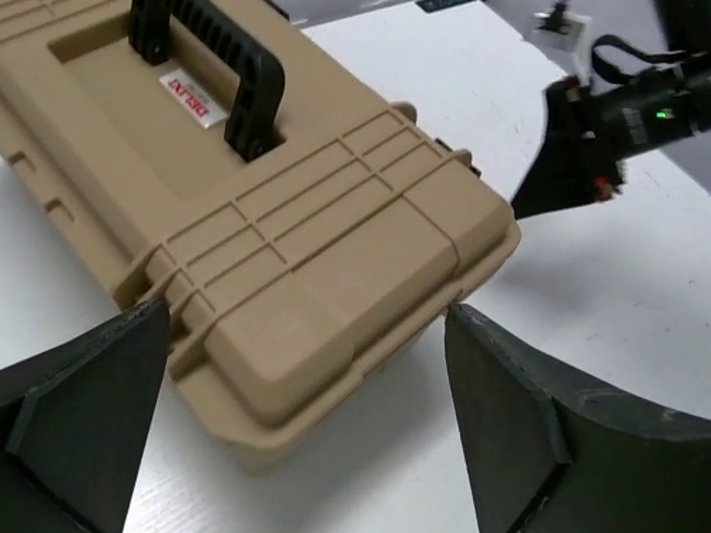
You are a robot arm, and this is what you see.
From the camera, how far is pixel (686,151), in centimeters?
80.0 cm
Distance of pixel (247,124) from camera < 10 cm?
no
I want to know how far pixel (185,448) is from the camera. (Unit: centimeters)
45.2 cm
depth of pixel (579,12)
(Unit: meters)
0.849 m
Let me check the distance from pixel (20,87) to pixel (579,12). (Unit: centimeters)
79.6 cm
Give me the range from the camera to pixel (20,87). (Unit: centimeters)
34.7 cm
